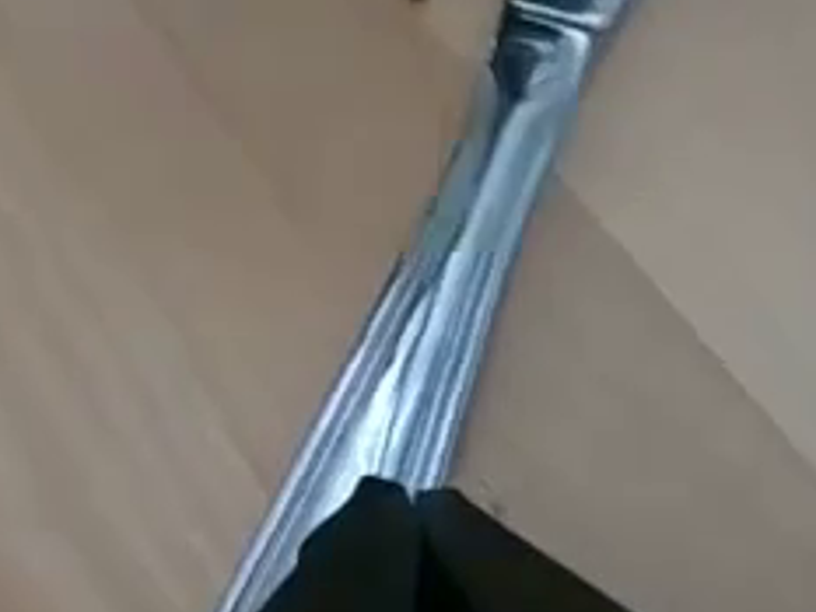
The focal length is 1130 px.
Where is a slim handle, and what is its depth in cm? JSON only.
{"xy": [386, 428], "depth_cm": 10.7}
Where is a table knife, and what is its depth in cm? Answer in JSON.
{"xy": [520, 113], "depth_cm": 11.7}
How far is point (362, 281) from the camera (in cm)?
11.3
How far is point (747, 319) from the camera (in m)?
0.106
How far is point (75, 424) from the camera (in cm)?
11.2
